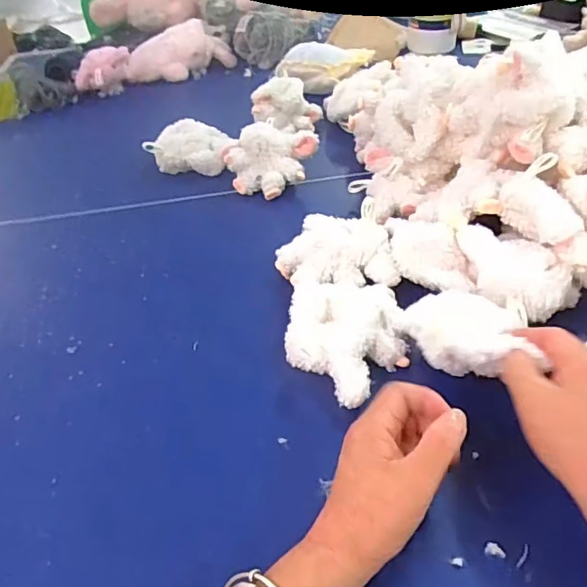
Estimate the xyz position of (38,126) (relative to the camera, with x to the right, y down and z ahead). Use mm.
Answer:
(-462, -303, 957)

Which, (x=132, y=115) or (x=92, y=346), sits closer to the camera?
(x=92, y=346)

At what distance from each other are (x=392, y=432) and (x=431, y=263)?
0.722 feet

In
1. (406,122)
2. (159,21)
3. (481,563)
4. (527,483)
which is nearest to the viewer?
(481,563)

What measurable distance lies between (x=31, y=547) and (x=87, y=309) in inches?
10.02

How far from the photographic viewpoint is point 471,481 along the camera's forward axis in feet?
1.308

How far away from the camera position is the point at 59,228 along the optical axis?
68.7 centimetres

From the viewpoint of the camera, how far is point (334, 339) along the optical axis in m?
0.475

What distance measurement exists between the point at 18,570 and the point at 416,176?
53.3 cm

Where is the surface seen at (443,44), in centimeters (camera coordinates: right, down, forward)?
(29.2, -48.5, 102.9)

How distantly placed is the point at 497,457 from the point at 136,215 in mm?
521

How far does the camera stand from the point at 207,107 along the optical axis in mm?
1056

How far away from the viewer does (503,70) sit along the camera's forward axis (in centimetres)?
51.4

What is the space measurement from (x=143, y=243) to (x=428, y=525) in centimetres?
46.0

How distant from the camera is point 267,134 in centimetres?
70.4

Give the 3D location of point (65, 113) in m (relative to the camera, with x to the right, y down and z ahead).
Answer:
(-0.427, -0.337, 0.988)

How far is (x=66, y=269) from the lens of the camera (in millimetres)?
625

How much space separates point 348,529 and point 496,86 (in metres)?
0.436

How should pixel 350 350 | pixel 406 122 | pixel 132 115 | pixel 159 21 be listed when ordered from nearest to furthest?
pixel 350 350 < pixel 406 122 < pixel 132 115 < pixel 159 21

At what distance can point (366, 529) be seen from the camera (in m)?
0.314

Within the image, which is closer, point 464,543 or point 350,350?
point 464,543

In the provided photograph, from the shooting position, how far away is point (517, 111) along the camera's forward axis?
509mm
